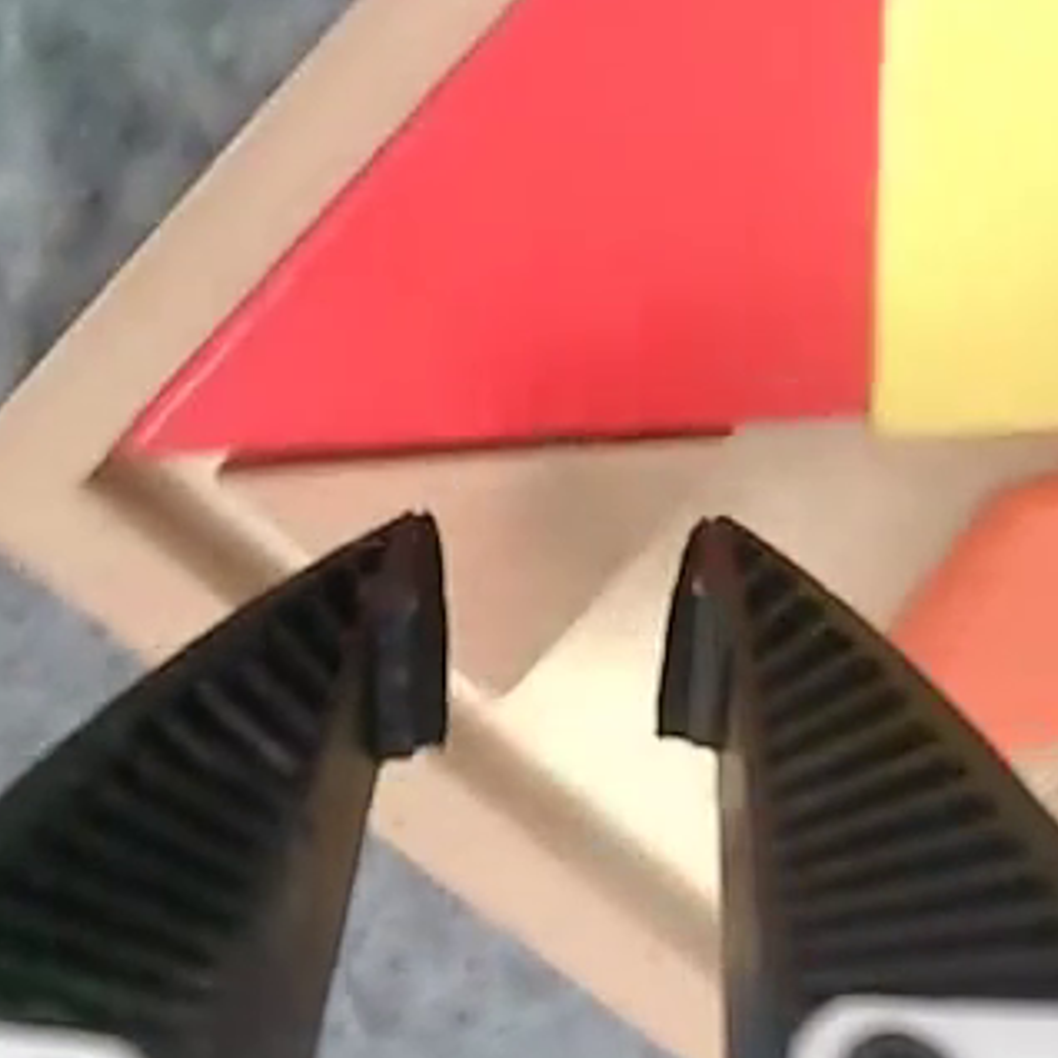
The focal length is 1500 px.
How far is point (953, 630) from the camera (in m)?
0.146
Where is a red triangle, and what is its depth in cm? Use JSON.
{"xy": [610, 237], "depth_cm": 13.3}
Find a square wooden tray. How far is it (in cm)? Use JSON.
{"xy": [573, 826], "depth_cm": 15.4}
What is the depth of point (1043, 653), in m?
0.147
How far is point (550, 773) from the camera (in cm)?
15.3
